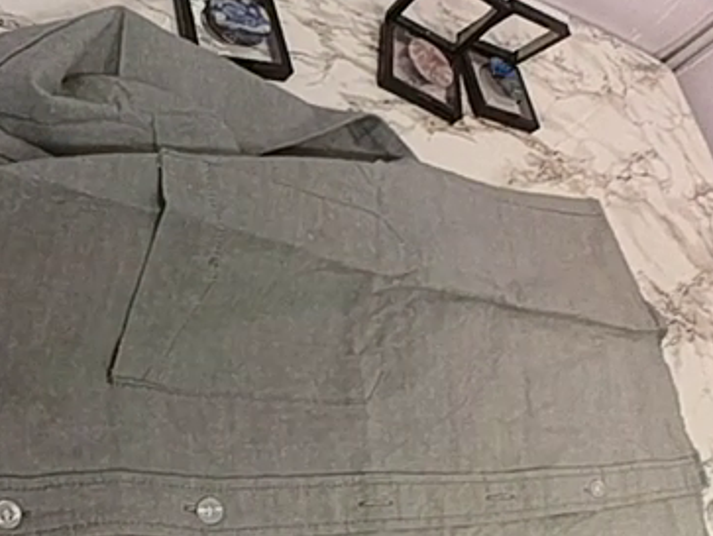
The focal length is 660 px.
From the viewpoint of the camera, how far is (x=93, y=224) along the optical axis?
26.0 cm

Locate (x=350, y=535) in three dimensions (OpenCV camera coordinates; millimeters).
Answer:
(-2, 128, 302)

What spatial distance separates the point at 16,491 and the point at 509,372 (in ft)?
0.95

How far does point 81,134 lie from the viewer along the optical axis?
28.7 centimetres

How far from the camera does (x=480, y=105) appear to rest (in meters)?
0.51

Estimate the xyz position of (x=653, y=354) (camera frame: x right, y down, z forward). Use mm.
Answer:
(245, 70, 508)

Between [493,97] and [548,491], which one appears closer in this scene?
[548,491]

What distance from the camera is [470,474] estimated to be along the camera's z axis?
35.6 cm

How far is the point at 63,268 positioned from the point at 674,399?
1.540 feet

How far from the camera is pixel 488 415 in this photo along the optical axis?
380 mm

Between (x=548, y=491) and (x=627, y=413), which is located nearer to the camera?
(x=548, y=491)

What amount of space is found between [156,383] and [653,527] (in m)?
0.36

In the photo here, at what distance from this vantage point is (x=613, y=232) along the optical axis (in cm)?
55.7

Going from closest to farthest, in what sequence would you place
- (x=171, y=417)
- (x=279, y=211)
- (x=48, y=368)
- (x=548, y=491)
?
(x=48, y=368), (x=171, y=417), (x=279, y=211), (x=548, y=491)

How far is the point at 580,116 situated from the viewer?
0.61m

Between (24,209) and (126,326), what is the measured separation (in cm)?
6.8

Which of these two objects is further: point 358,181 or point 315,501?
point 358,181

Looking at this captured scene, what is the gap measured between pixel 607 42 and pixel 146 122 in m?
0.63

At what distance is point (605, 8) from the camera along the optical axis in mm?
743

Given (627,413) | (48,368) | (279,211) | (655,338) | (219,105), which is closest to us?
(48,368)

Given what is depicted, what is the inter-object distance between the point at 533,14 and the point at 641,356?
28.2cm

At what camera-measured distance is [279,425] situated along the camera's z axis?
1.012 ft

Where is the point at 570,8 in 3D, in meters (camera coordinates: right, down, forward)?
(0.263, -0.312, 0.736)
